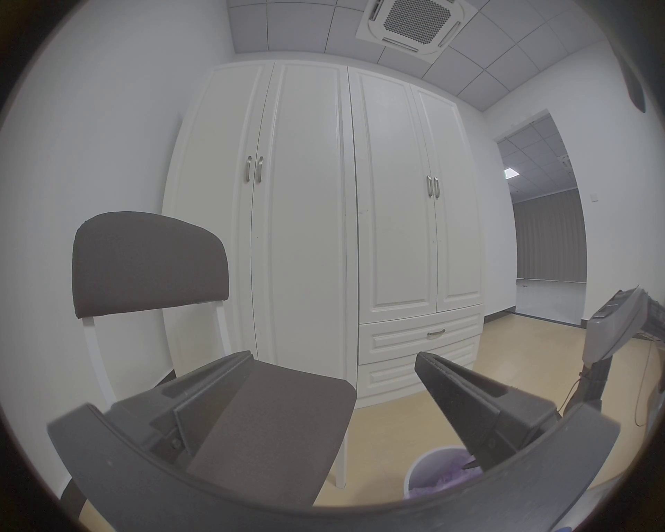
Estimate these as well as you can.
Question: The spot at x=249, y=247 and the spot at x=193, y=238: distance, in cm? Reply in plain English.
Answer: As the crow flies, the spot at x=249, y=247 to the spot at x=193, y=238 is 23.8 centimeters.

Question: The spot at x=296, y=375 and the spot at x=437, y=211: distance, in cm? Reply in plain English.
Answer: As the crow flies, the spot at x=296, y=375 to the spot at x=437, y=211 is 86.6 centimeters.

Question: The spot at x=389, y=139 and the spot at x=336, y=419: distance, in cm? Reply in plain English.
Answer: As the crow flies, the spot at x=389, y=139 to the spot at x=336, y=419 is 99.9 centimeters.

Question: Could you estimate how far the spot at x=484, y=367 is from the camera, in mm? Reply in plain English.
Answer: The range from the camera to the spot at x=484, y=367 is 849 millimeters.

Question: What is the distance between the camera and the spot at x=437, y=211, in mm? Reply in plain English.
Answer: The z-distance from the camera to the spot at x=437, y=211 is 760 millimeters.

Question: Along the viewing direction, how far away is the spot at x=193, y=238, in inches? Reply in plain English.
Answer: The distance between the lens and the spot at x=193, y=238 is 14.8 inches.

